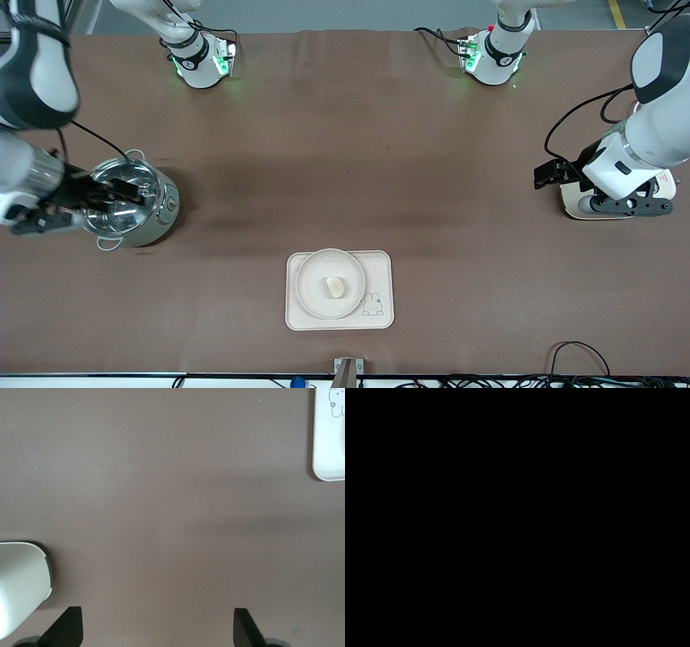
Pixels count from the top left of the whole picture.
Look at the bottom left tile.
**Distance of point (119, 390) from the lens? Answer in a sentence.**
The distance between the lens and point (119, 390) is 0.485 m.

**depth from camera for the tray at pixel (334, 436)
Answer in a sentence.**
The tray at pixel (334, 436) appears at a camera distance of 0.509 m.

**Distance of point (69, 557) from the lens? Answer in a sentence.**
Point (69, 557) has a depth from the camera of 0.540 m.

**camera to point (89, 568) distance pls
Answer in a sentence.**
The camera sees point (89, 568) at a depth of 0.545 m.

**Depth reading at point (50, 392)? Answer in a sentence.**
The estimated depth of point (50, 392) from the camera is 0.482 m.

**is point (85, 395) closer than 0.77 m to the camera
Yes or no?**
Yes

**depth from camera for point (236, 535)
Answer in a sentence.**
Point (236, 535) lies at roughly 0.542 m from the camera.

